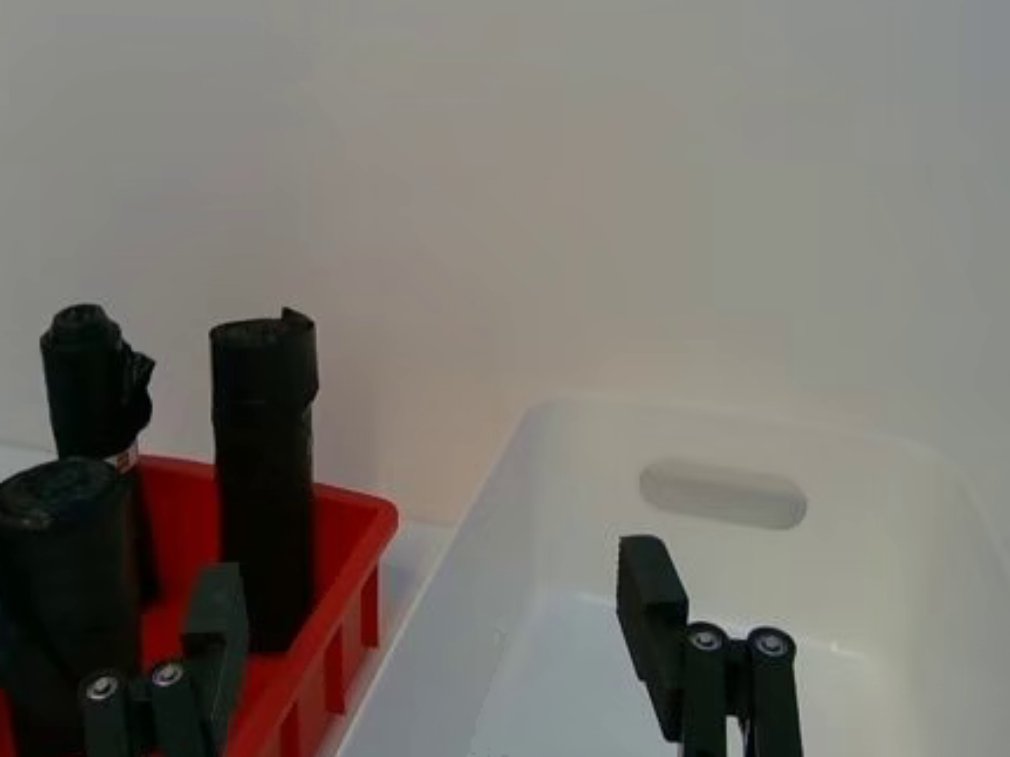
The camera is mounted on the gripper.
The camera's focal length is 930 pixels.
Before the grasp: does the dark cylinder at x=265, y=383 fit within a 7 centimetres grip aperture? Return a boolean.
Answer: true
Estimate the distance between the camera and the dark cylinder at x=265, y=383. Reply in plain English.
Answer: The depth is 40.6 centimetres.
